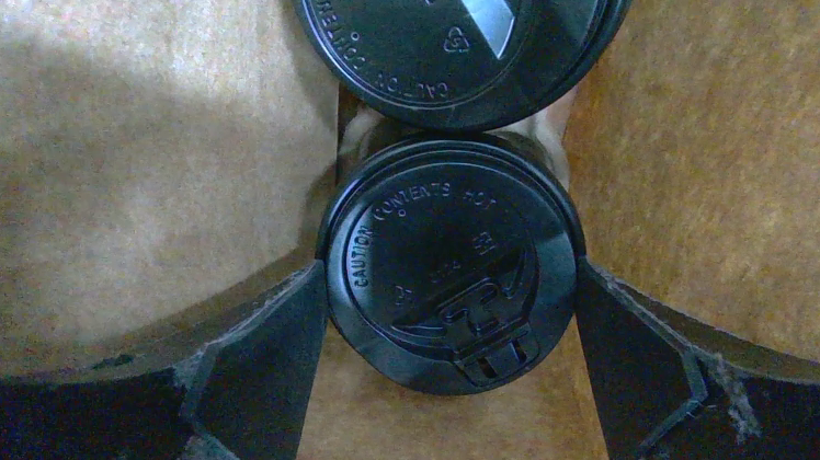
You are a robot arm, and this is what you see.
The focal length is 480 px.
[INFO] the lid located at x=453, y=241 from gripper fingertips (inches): 0.7
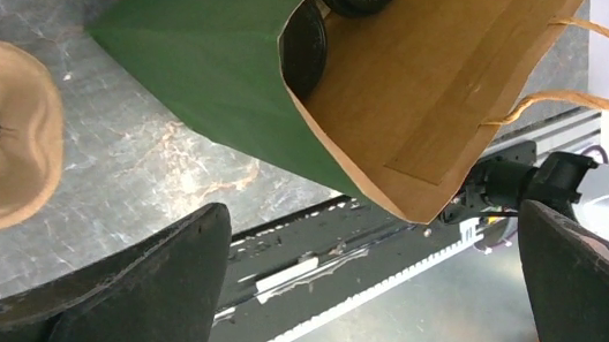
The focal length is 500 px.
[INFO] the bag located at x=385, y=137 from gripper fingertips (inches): 5.3
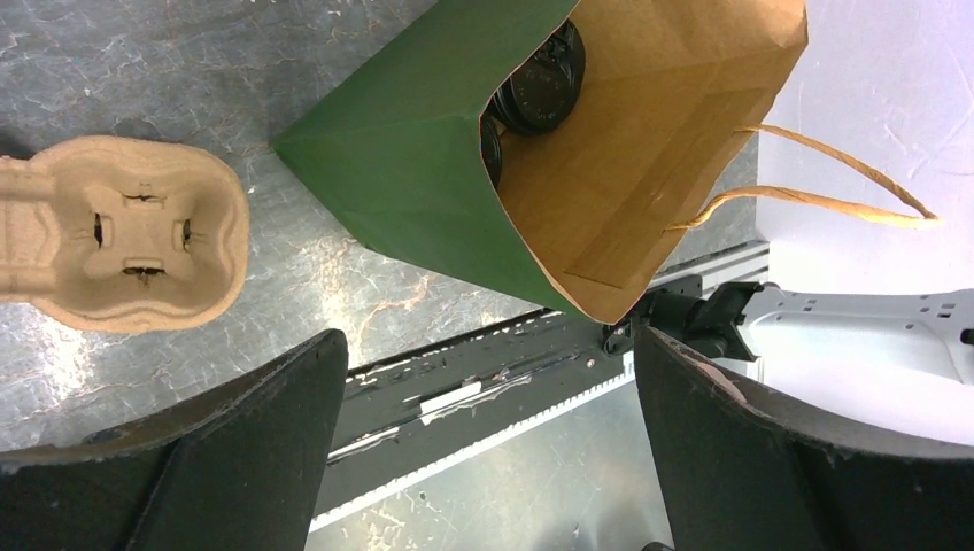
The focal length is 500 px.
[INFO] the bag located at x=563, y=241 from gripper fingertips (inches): 5.5
